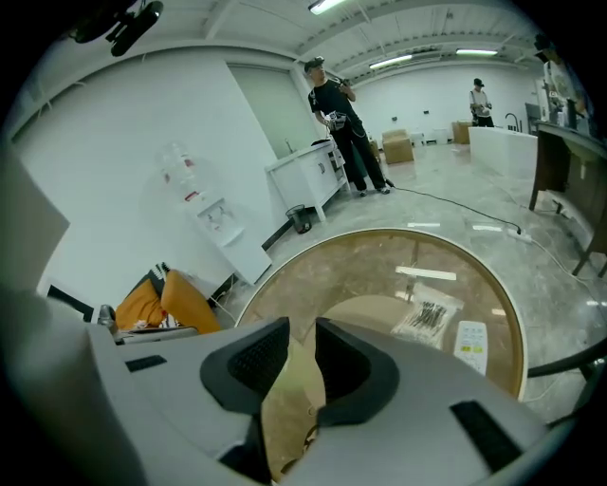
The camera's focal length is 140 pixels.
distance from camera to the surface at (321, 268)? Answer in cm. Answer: 45.9 centimetres
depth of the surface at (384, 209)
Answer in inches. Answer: 51.8 inches
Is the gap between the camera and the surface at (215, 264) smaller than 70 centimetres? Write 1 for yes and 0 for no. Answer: 0
